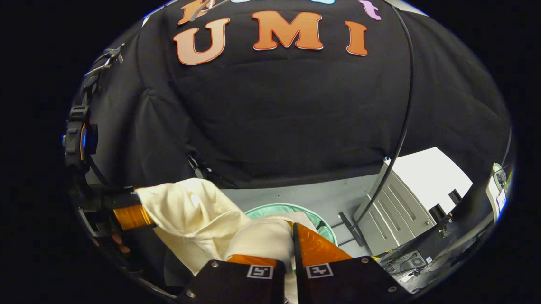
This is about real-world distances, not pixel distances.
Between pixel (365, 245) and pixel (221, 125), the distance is 124.1 cm.
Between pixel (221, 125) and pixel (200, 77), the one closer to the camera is pixel (200, 77).
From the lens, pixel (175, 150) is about 85.3 cm away.
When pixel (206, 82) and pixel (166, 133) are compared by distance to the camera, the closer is pixel (206, 82).
